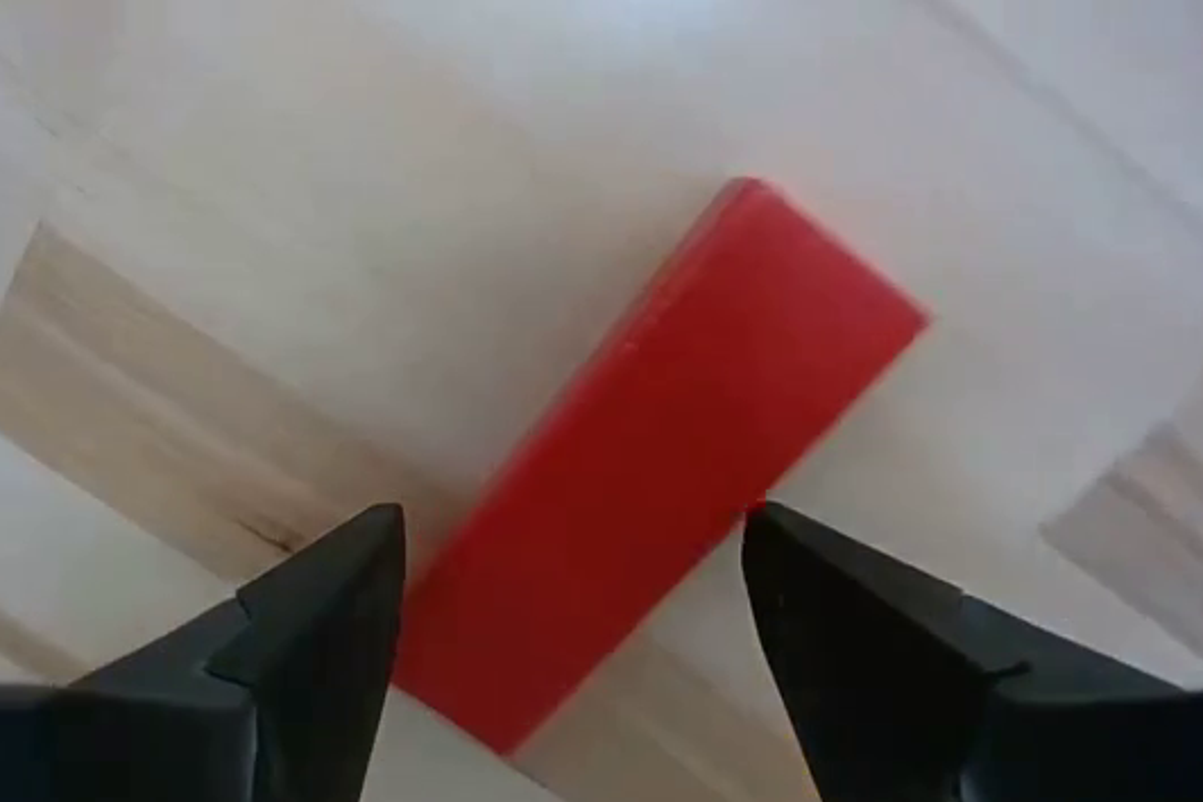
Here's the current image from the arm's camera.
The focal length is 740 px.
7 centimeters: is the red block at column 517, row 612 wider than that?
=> no
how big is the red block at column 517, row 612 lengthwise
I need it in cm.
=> 9.4 centimeters
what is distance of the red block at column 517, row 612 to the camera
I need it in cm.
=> 11.5 centimeters
